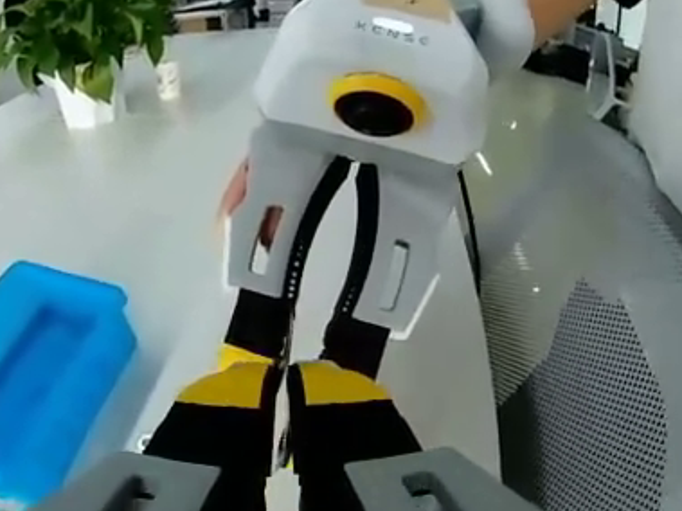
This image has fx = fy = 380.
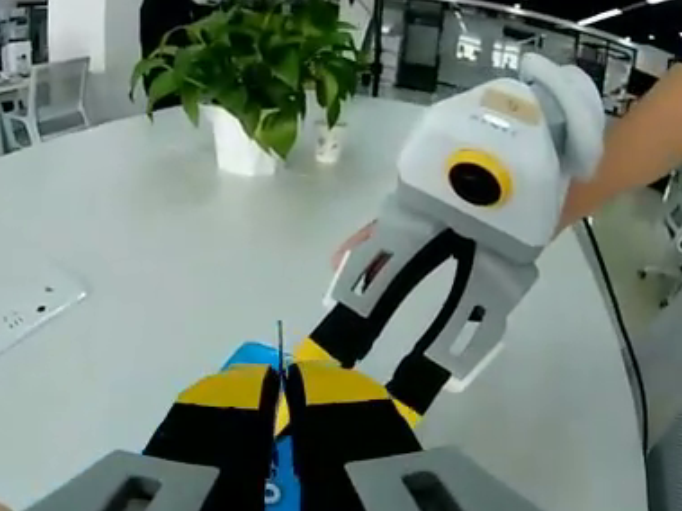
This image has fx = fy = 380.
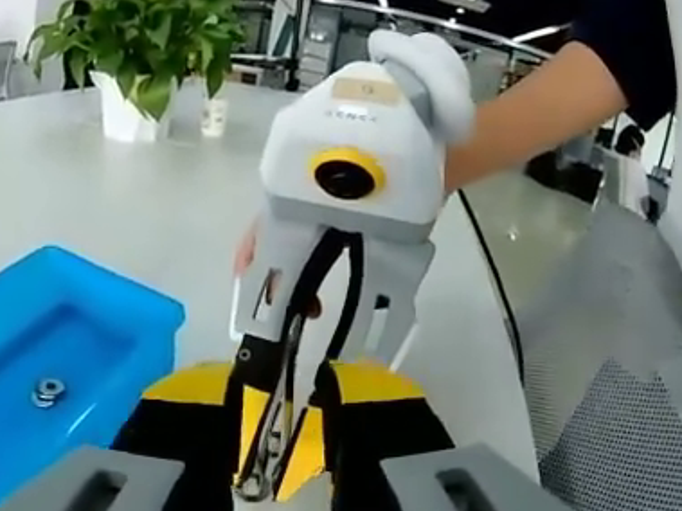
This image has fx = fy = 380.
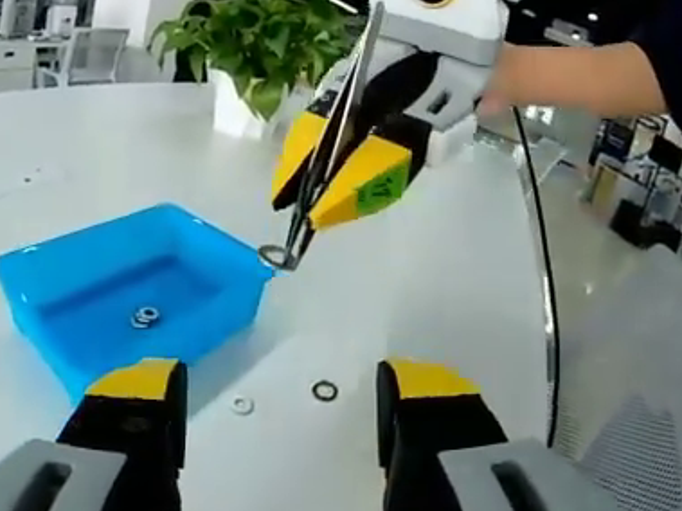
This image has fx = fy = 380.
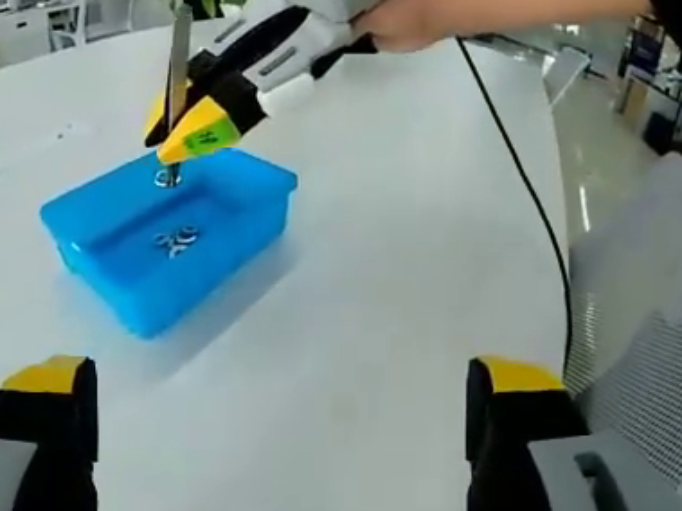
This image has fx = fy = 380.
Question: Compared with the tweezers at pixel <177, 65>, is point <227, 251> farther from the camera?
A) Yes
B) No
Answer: A

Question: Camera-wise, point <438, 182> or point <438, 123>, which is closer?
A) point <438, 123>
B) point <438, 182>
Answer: B

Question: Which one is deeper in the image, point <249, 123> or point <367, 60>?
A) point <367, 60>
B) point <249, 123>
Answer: A

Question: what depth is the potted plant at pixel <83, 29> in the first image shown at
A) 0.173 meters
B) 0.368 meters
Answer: B

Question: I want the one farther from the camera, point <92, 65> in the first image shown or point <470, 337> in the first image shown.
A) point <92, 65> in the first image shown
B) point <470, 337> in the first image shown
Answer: A

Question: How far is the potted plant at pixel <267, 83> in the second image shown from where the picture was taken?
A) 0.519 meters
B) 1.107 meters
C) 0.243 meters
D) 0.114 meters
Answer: A

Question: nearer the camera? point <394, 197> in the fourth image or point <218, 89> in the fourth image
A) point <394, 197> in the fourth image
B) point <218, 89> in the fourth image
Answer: A

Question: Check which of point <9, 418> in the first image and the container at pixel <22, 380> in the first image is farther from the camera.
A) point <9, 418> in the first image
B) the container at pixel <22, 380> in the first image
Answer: B

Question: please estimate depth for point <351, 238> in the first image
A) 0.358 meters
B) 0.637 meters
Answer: A

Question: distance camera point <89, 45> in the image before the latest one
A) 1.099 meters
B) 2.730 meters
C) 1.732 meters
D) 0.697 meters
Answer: C

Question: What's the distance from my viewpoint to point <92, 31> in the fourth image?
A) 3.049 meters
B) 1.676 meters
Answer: B

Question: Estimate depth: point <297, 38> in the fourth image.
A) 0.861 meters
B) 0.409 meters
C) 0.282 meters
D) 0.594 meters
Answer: D

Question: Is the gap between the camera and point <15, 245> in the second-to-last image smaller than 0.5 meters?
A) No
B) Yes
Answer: B

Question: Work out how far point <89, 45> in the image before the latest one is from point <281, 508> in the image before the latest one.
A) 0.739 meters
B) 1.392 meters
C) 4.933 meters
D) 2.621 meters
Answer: D

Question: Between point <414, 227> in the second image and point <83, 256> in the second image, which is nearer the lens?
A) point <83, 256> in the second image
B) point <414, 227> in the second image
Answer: B

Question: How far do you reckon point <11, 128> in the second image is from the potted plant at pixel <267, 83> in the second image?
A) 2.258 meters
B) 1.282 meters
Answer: A

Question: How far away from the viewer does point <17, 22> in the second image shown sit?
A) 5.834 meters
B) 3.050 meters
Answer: B

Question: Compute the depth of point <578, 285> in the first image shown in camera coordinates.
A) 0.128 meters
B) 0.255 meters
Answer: B

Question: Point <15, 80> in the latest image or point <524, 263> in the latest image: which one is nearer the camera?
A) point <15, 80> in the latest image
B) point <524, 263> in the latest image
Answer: B

